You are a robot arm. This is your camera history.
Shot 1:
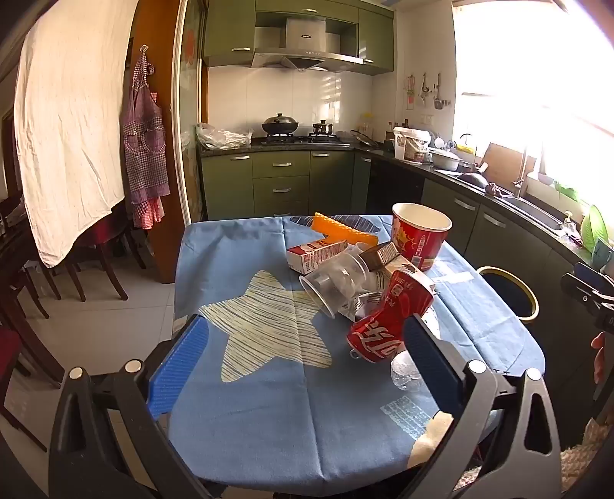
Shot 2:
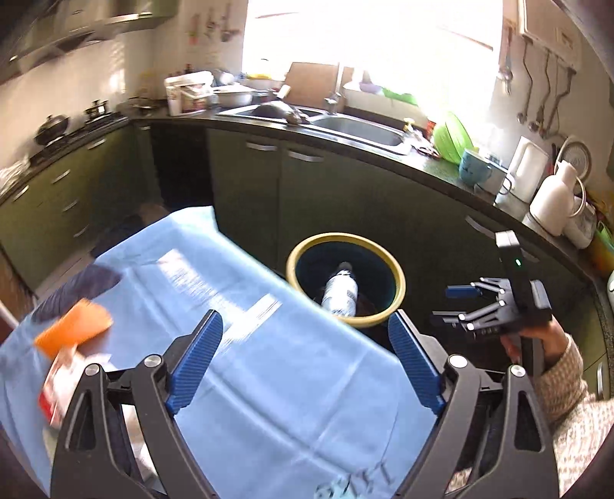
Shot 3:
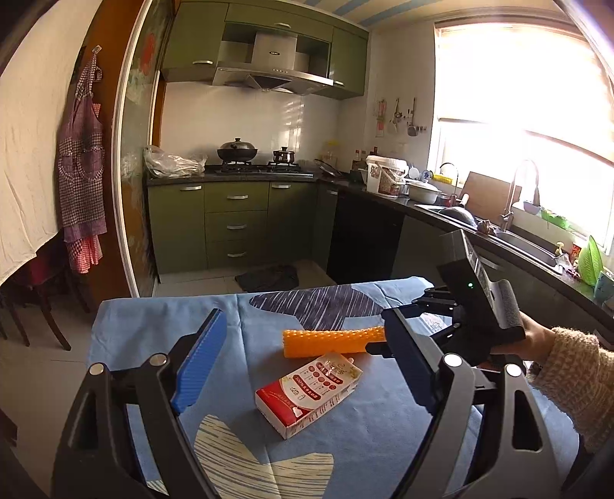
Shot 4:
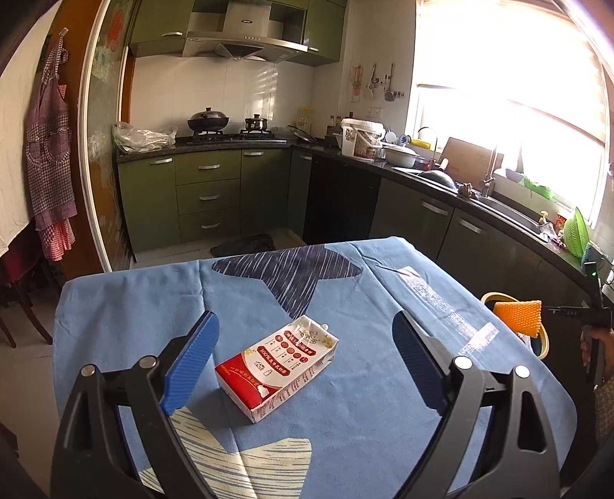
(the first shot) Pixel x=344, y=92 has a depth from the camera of 205.9 centimeters.
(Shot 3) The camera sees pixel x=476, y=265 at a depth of 17.3 centimeters.
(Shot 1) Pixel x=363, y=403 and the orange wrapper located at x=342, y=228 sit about 32.6 centimeters from each other.
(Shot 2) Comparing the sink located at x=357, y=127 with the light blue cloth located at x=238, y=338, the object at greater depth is the sink.
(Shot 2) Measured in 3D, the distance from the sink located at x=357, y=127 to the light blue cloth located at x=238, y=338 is 100.5 centimeters.
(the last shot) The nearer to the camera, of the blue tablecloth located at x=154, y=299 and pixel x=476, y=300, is the blue tablecloth located at x=154, y=299.
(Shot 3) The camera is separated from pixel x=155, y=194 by 131.1 centimeters.
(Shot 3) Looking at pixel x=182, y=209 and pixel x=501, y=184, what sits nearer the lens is pixel x=501, y=184.
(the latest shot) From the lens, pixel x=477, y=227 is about 69.2 centimeters away.
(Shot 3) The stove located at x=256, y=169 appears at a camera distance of 175.8 centimeters.
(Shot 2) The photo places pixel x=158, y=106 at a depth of 130.8 centimeters.
